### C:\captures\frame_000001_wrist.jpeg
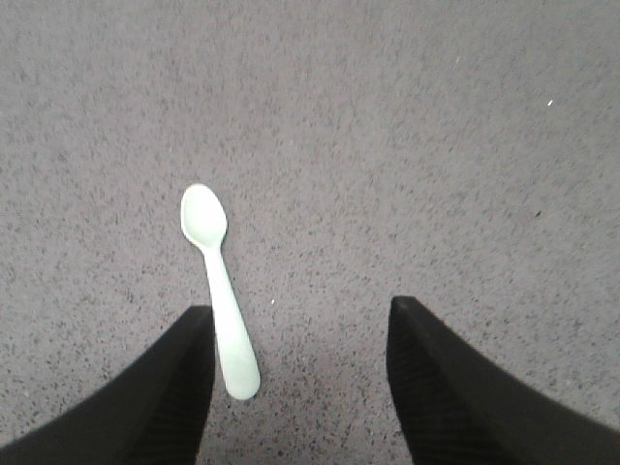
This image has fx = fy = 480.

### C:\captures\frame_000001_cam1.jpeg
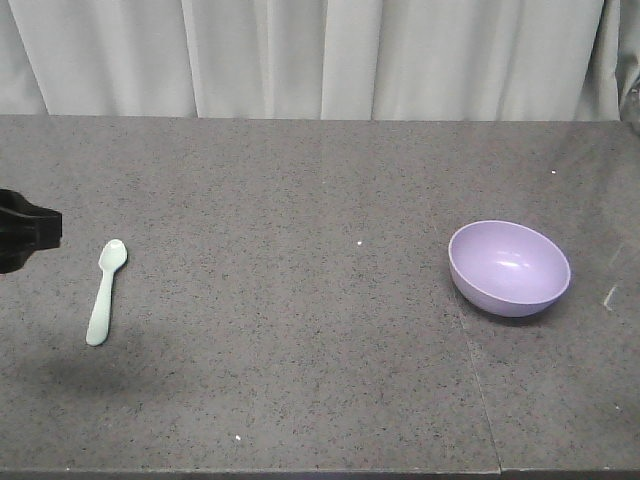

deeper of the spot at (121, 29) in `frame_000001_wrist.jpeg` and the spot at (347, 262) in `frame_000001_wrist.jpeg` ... the spot at (121, 29) in `frame_000001_wrist.jpeg`
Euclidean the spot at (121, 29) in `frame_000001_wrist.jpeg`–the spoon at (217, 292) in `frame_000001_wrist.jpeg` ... 28.7 cm
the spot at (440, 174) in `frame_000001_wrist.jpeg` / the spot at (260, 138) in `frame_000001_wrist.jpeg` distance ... 15.7 cm
